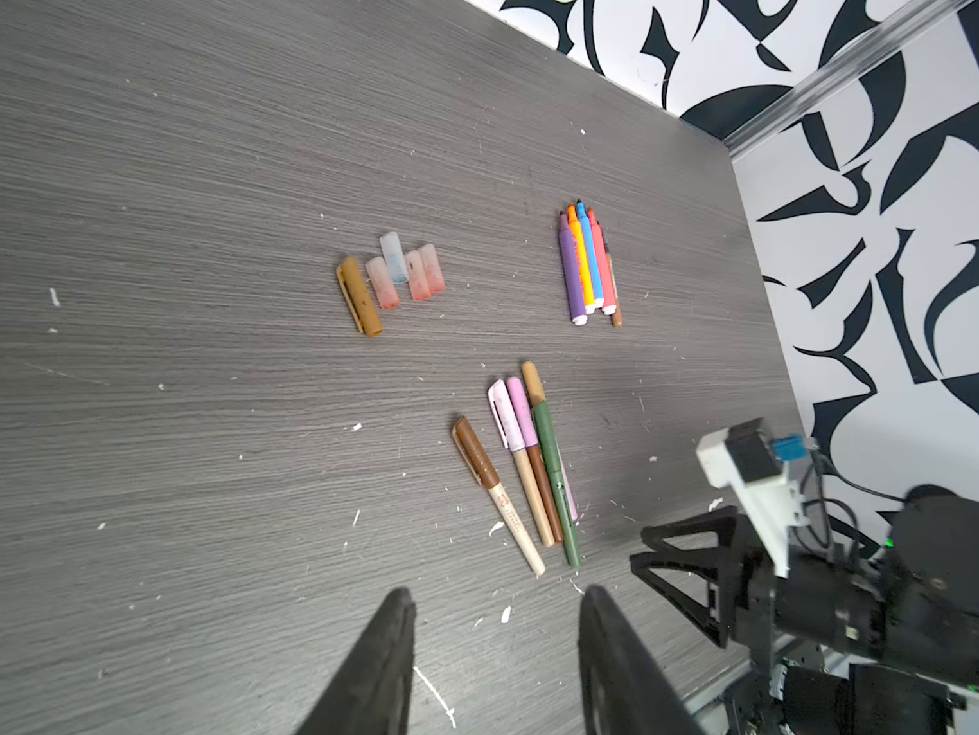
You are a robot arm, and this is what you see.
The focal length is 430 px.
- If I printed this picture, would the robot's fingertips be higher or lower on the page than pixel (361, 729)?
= Higher
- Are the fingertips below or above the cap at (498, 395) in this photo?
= Below
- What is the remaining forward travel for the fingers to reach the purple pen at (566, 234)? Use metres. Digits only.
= 0.419
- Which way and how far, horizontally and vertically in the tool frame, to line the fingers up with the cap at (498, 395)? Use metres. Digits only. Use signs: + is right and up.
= [0.007, -0.097]
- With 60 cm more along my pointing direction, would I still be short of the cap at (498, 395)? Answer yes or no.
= No
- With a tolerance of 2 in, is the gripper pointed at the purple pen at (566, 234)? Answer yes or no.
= No
